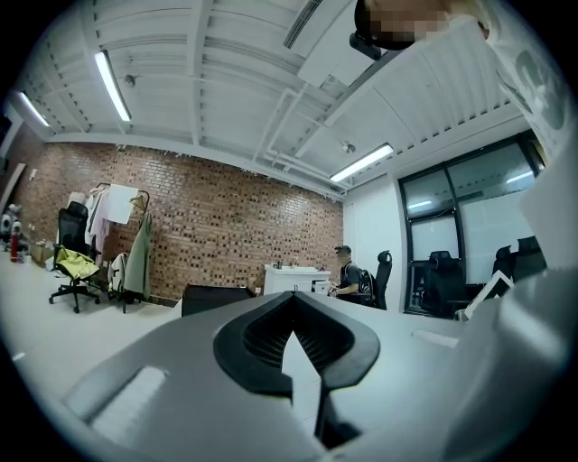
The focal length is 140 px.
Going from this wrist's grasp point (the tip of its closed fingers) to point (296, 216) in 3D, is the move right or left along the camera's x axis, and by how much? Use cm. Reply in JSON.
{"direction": "right", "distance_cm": 11.1}

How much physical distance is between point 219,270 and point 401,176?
12.149ft

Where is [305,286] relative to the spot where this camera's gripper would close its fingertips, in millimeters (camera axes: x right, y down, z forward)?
(223, 837, 1859)

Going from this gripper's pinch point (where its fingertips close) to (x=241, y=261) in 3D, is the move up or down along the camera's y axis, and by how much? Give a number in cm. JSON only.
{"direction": "down", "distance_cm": 46.9}

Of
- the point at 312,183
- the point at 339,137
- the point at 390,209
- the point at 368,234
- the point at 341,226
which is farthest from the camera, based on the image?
the point at 341,226

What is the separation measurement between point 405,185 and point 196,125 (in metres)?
3.927

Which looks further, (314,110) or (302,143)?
(302,143)

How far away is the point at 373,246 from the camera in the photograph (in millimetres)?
2388

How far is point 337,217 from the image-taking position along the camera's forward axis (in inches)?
124.27

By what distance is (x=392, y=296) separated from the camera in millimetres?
1818

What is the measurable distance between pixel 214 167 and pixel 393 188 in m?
3.245

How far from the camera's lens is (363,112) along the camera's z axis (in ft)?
4.518

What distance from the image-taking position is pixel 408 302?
69.43 inches

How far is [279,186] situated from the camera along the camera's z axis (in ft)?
8.422

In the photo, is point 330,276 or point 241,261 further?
point 330,276

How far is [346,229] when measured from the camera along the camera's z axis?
3.081 m

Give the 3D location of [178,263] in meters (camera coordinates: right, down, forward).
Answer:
(-1.630, 0.522, 1.617)

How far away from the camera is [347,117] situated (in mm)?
1518

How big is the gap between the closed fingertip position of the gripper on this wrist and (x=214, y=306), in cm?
36.6

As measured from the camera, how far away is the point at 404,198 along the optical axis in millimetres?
2177

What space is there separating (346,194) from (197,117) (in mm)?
3337

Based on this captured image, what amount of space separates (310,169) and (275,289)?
218.1cm

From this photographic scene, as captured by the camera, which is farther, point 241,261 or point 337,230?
point 337,230

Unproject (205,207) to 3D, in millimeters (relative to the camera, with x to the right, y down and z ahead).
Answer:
(-1324, -315, 1907)

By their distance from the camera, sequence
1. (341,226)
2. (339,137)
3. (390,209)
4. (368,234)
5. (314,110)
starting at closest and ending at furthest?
(314,110), (339,137), (390,209), (368,234), (341,226)

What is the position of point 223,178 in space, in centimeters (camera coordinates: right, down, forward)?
(-113.7, -85.1, 209.8)

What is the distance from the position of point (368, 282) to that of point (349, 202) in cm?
217.3
